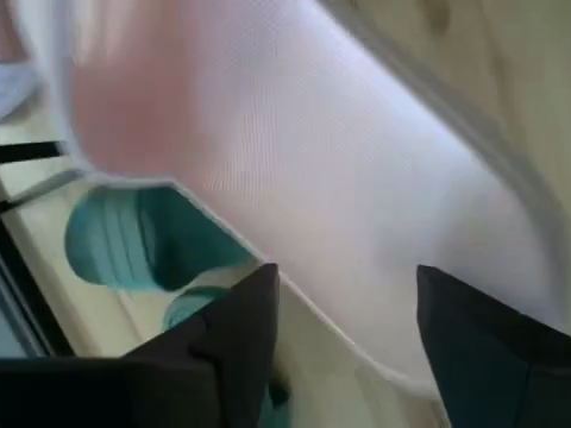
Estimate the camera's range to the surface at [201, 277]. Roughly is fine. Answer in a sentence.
The depth is 15 inches.
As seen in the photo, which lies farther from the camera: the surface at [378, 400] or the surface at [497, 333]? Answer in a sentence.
It's the surface at [378, 400].
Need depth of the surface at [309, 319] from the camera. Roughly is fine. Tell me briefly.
About 14 inches from the camera.
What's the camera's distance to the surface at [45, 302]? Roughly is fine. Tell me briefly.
Close to 18 inches.
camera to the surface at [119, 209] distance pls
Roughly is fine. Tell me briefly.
Looks like 14 inches.
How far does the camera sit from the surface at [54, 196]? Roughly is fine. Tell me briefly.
About 16 inches from the camera.
